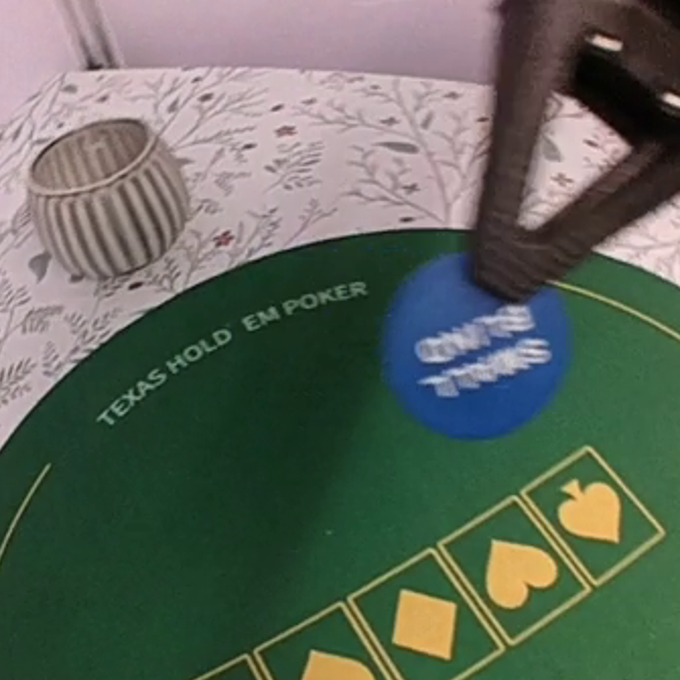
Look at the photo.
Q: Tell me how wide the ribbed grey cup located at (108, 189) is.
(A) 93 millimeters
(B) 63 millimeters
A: (A)
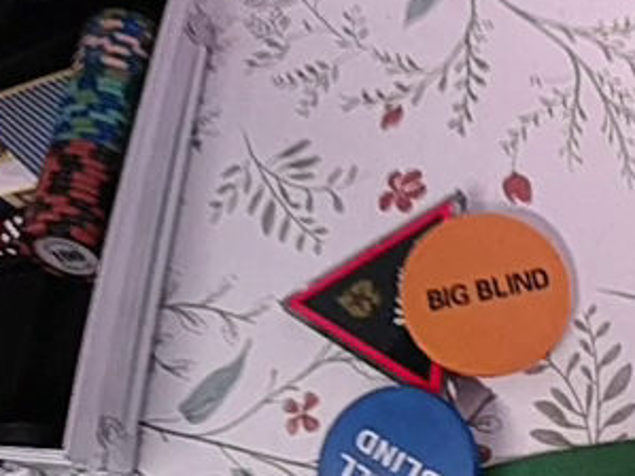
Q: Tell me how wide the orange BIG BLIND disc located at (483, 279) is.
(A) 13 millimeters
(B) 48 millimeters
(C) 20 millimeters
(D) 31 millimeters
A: (B)
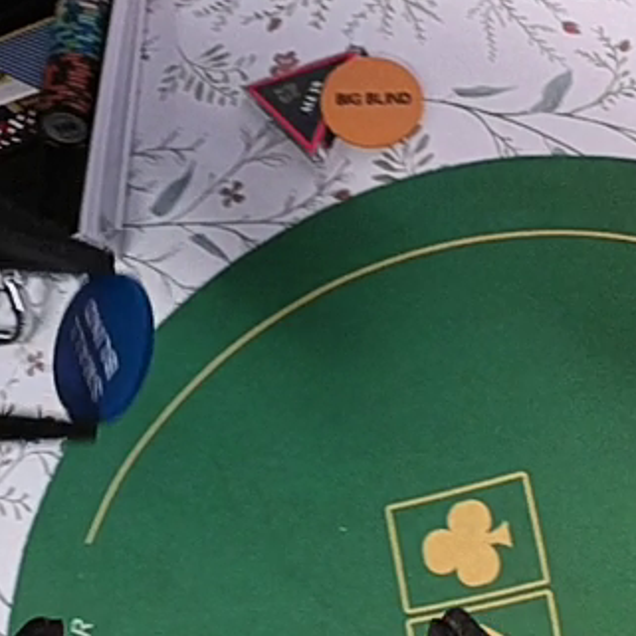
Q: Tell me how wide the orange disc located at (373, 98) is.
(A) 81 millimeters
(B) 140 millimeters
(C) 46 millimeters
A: (C)
